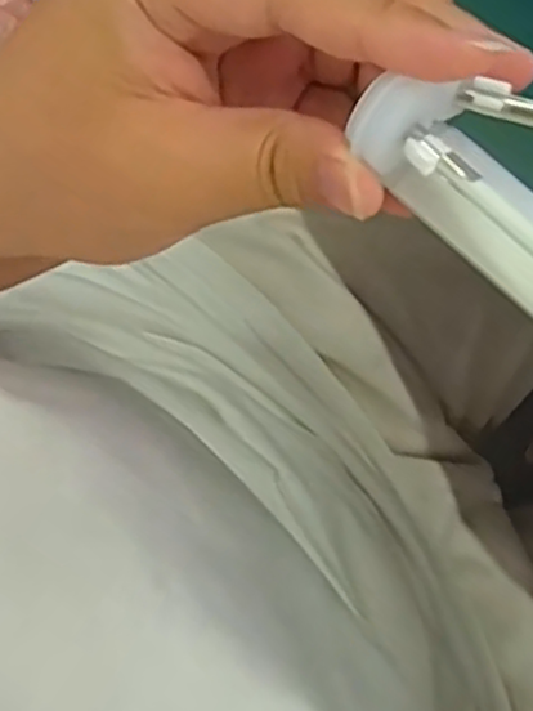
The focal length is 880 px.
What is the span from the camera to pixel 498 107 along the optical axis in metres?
0.180

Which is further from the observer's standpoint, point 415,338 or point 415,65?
point 415,338

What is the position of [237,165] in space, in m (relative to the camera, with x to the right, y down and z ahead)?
(-0.007, -0.043, 0.197)

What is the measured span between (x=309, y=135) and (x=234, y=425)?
0.746 feet

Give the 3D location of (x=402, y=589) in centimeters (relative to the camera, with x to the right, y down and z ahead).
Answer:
(6.2, 10.3, 41.4)

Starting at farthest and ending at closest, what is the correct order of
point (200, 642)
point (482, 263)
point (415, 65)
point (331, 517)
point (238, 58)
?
point (331, 517) > point (200, 642) > point (238, 58) > point (482, 263) > point (415, 65)

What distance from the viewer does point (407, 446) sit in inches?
18.78

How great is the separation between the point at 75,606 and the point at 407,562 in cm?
22.4

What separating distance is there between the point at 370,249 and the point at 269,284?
0.191ft

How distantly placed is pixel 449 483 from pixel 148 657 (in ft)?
0.932

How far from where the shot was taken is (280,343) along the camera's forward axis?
1.473 ft

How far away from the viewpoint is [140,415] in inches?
11.92

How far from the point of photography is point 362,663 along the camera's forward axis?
310mm

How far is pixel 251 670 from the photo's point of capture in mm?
257

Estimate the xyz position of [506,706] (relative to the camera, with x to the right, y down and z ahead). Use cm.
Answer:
(11.1, 15.8, 42.4)

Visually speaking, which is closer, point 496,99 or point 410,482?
point 496,99

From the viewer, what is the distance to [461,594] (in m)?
0.447

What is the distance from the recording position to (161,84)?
0.659 feet

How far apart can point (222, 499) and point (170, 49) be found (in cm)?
15.6

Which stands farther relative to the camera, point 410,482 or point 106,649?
point 410,482

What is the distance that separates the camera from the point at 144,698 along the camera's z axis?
0.772 ft

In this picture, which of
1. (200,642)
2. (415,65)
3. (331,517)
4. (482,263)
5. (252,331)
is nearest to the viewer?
(415,65)

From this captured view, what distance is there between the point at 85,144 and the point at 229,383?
242 millimetres
